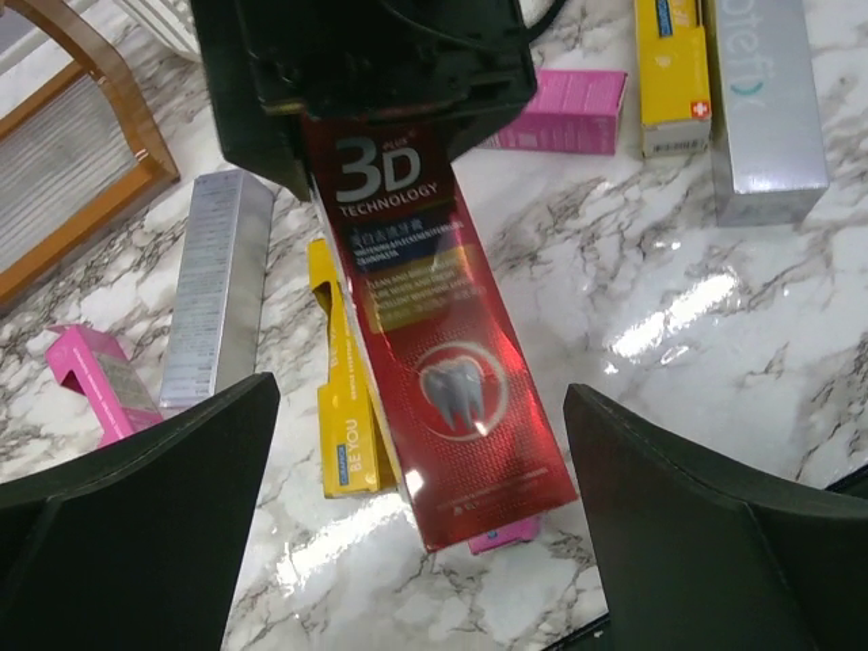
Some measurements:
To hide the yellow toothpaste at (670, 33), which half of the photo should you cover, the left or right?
right
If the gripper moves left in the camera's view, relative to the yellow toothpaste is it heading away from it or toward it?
away from it
